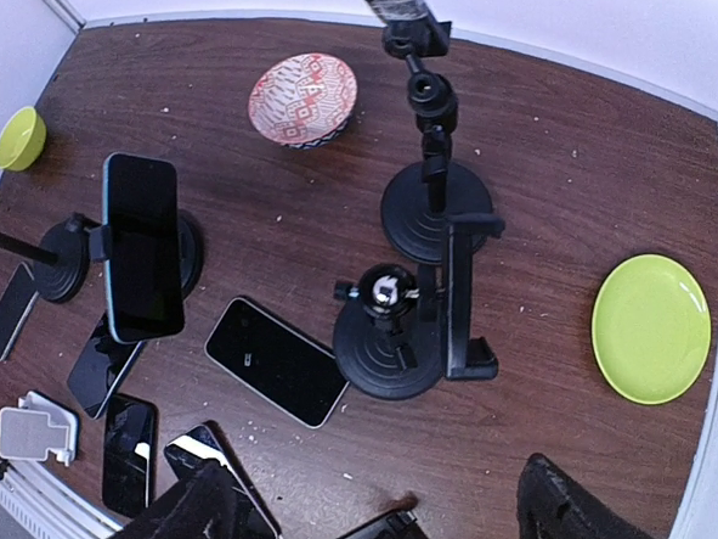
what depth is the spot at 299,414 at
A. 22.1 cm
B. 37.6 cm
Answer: B
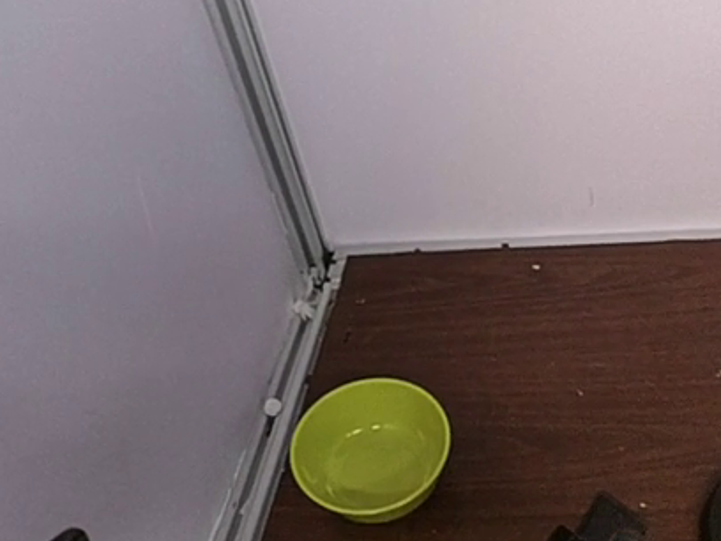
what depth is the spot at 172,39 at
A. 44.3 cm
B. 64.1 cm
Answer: A
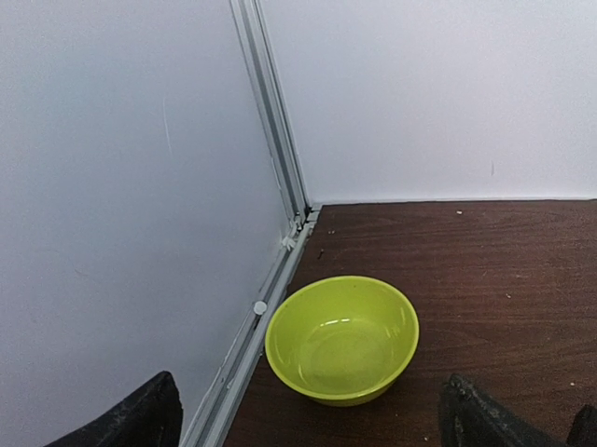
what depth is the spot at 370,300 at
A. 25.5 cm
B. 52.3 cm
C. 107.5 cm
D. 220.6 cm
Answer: A
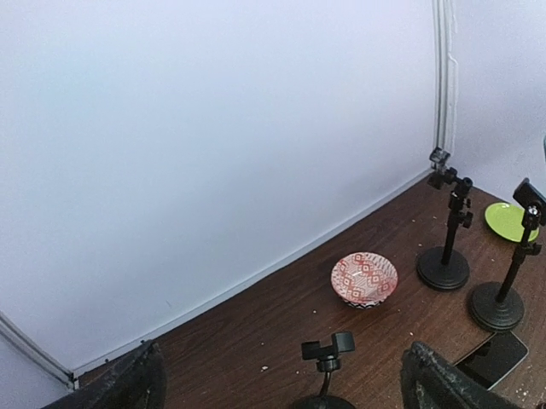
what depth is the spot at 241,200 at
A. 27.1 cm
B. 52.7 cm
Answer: B
